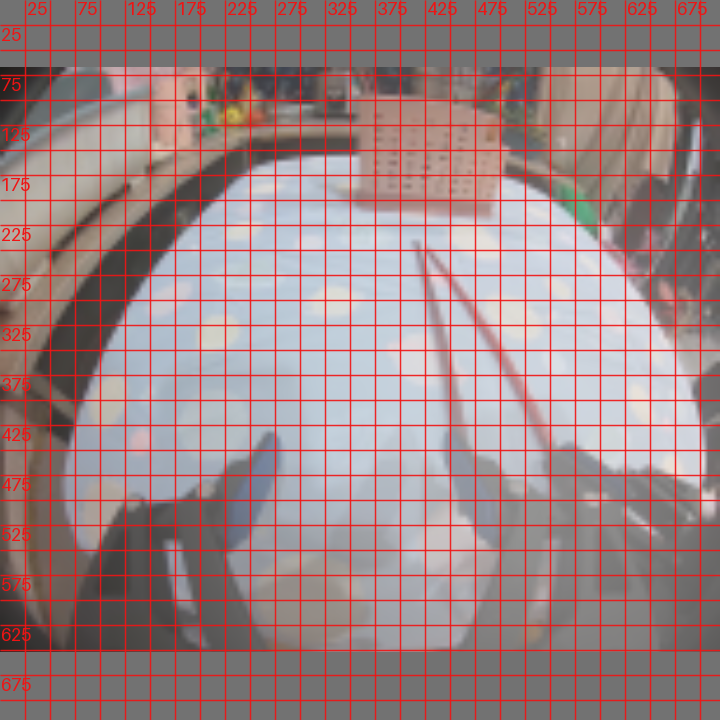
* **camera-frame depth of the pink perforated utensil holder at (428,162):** 245 mm
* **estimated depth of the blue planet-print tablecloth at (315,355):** 173 mm
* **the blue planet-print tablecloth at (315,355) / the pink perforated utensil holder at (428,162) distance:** 251 mm
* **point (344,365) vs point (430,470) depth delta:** 36 mm
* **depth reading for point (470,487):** 86 mm
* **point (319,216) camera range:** 282 mm
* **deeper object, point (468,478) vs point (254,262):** point (254,262)
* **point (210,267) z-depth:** 227 mm
